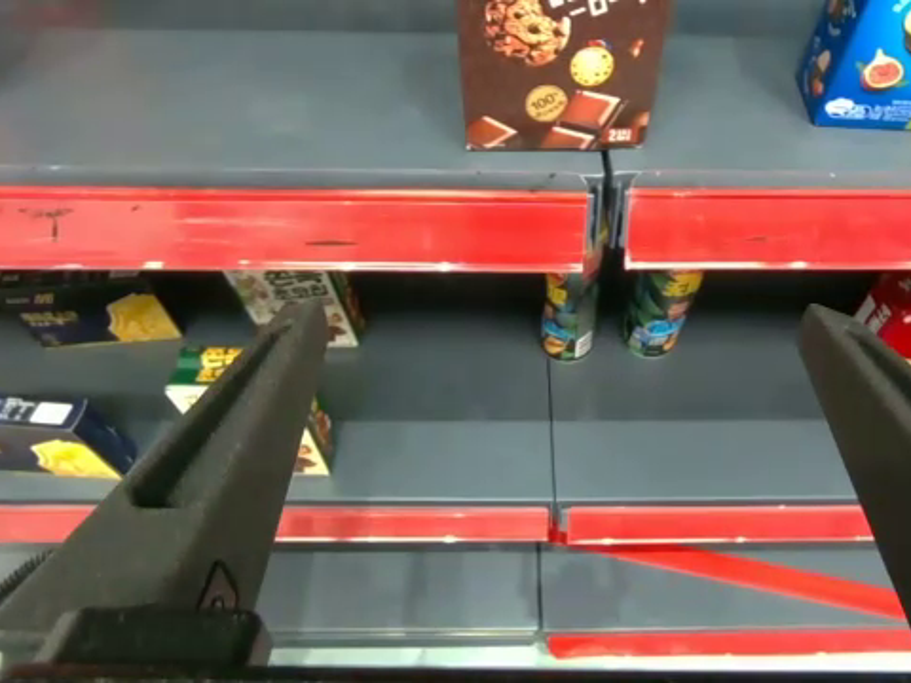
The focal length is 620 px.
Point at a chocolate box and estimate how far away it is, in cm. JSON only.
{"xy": [557, 55], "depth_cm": 27.9}
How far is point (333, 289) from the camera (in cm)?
64.4
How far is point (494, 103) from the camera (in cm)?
29.5
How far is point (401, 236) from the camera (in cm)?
31.2
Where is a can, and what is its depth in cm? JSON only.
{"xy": [663, 293], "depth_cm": 62.0}
